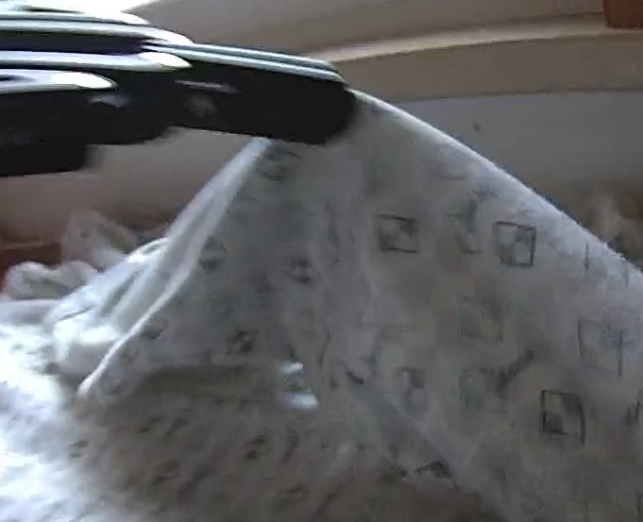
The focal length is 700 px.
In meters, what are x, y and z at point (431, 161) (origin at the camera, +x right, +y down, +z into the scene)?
(0.024, -0.022, 0.154)

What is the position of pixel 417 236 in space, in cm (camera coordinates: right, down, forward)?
(2.1, -0.6, 15.8)

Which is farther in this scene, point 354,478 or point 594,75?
point 594,75

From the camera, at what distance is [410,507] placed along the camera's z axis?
0.641 feet

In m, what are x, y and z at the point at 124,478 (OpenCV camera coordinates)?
(-0.076, 0.079, 0.252)

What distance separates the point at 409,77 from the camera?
1.191ft

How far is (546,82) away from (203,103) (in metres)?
0.23

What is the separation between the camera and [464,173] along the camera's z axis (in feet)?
0.49

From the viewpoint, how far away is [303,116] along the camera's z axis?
161 mm

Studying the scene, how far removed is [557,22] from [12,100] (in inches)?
13.21

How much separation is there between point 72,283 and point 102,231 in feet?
0.20

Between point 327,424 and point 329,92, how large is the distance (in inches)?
4.57

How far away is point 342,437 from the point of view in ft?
0.73

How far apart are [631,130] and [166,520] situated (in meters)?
0.28

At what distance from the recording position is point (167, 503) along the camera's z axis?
23.0cm

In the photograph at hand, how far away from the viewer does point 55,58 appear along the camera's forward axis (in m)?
0.14

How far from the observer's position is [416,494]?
199 mm

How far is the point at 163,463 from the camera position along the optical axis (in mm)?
251

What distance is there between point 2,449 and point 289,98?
9.13 inches
